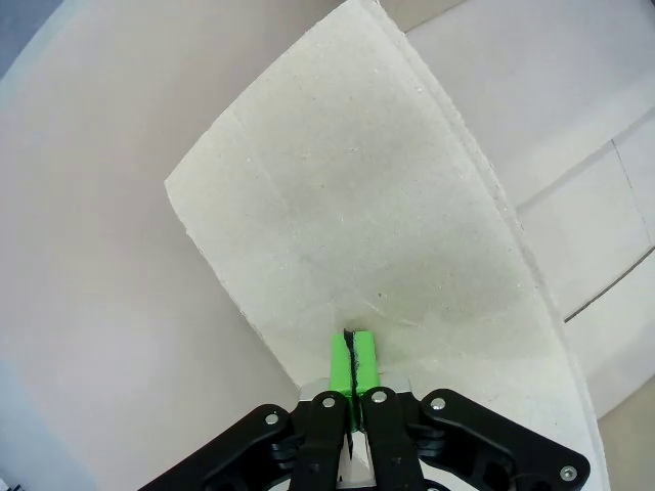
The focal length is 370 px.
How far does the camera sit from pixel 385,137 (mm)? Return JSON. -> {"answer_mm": 115}
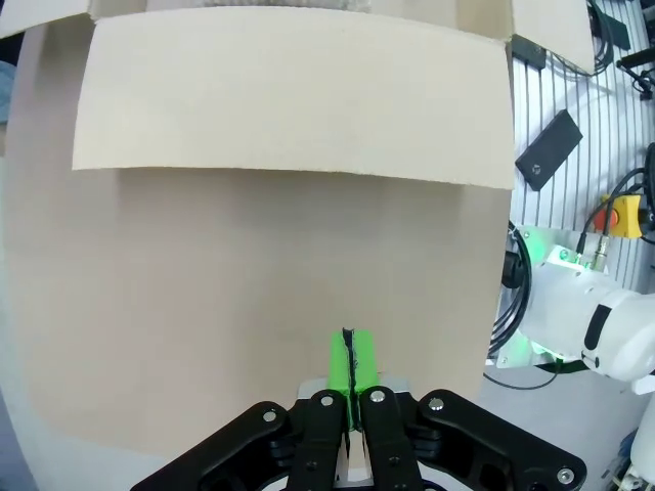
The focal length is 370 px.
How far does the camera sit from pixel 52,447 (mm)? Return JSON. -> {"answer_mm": 513}
